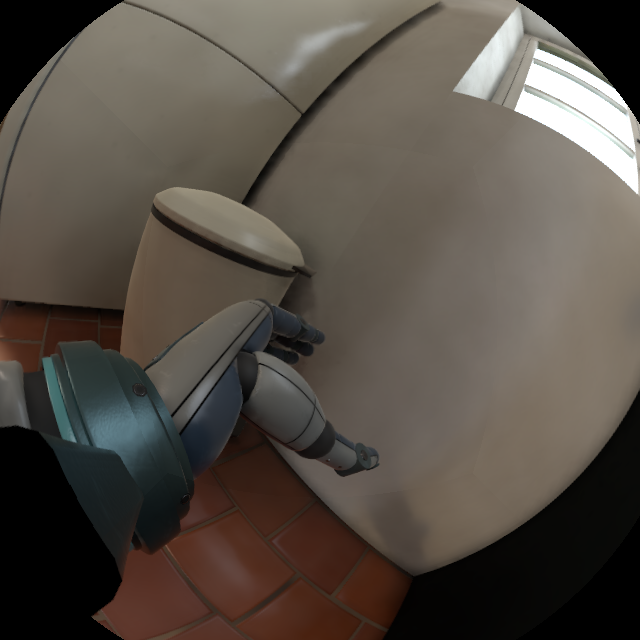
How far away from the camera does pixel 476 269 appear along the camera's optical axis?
25.3cm

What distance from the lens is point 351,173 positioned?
365 millimetres

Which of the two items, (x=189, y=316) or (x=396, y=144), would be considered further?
(x=396, y=144)

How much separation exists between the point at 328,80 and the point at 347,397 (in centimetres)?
76.7

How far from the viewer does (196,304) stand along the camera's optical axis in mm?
221

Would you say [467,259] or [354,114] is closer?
[467,259]

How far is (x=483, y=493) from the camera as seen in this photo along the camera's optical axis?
0.681ft

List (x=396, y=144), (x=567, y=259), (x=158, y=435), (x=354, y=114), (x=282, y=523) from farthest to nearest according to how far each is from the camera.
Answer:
(x=354, y=114) → (x=396, y=144) → (x=282, y=523) → (x=567, y=259) → (x=158, y=435)

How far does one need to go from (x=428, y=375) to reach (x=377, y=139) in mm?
437

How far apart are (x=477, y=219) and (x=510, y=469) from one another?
0.371 m

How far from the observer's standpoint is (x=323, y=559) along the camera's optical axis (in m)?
0.234

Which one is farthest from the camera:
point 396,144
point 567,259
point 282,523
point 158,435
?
point 396,144

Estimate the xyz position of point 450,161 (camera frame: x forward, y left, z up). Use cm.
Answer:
(26.4, -21.5, 26.1)

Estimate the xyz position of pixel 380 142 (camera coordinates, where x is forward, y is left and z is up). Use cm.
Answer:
(33.2, -11.7, 34.4)

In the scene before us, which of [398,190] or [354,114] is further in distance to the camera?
[354,114]

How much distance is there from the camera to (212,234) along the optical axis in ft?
0.624

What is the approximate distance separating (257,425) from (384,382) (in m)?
0.272

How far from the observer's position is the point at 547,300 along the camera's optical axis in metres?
0.192

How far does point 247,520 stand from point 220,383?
0.374 meters

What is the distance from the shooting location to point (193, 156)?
33.4 centimetres

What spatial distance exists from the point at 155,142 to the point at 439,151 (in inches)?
20.73

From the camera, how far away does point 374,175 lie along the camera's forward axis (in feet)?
1.114

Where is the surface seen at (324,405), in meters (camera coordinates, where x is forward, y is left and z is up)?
(0.372, -0.008, -0.148)
